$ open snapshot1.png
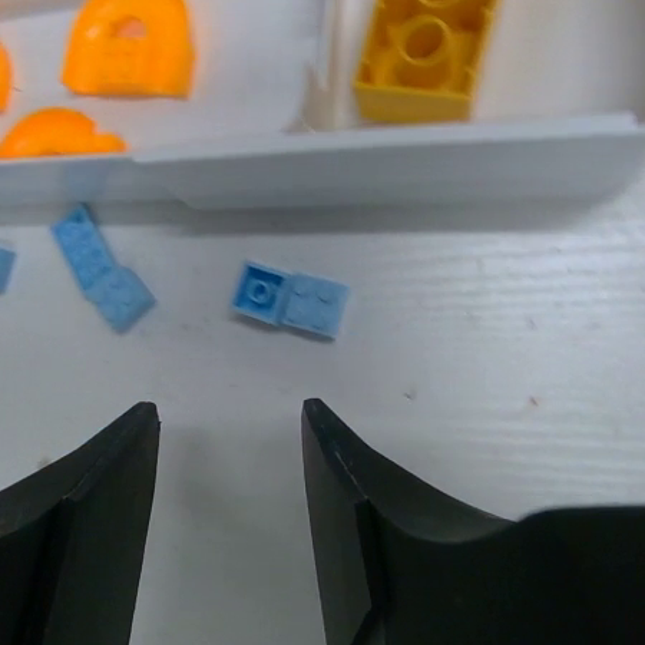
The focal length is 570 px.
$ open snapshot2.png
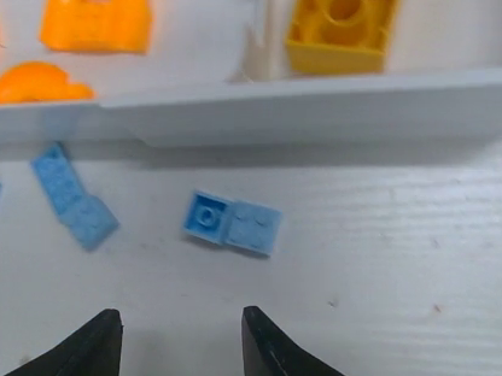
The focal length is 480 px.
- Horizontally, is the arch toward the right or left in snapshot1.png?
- Left.
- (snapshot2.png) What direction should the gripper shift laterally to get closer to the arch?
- Left.
